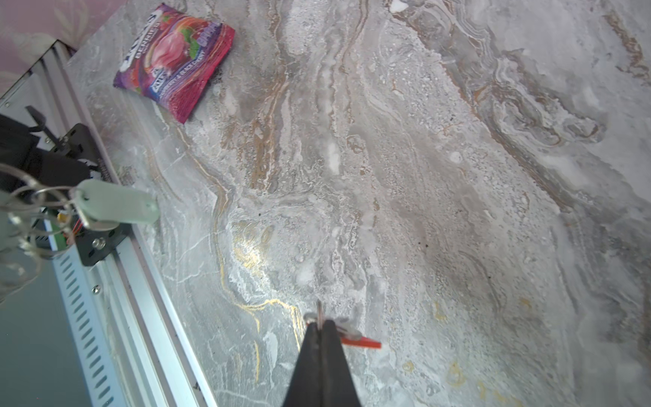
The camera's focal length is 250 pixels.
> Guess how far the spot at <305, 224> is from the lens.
About 0.255 metres.
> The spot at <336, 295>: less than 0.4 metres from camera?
Yes.
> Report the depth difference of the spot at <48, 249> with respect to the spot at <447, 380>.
About 0.135 metres.
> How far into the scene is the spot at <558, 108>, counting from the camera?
About 0.219 metres.
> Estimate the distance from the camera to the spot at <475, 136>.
About 0.231 metres.
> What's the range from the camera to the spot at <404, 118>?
About 0.251 metres.
